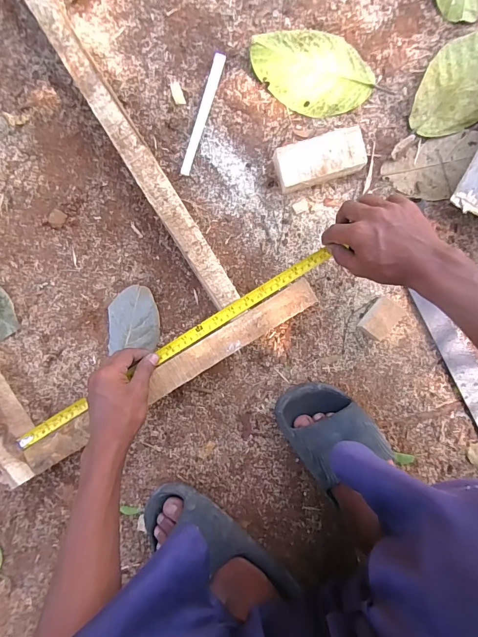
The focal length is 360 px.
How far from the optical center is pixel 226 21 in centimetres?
54.5

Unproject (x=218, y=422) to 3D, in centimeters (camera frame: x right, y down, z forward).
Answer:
(-3.1, 15.7, 54.3)

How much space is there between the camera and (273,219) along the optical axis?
54.3 cm

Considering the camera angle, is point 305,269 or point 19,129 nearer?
point 305,269

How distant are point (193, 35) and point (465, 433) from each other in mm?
717

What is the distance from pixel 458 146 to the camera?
532 millimetres

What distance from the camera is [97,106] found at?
19.34 inches

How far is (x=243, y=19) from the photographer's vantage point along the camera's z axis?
54.3 cm

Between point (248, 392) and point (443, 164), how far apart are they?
447mm

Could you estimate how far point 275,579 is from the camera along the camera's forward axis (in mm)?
495

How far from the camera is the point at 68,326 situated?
1.820 feet

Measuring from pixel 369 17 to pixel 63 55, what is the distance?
0.45 metres

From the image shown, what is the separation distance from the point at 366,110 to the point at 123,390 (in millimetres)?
531

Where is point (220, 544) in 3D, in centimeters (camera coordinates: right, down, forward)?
(-2.5, 30.3, 48.1)

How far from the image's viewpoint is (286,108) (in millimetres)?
542

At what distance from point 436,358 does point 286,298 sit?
0.24m

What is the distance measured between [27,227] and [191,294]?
0.916 feet

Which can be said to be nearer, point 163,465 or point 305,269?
point 305,269

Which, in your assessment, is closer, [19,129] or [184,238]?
[184,238]

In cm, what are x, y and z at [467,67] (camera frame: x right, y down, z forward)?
(33.4, -36.8, 52.5)

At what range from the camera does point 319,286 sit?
1.767 ft
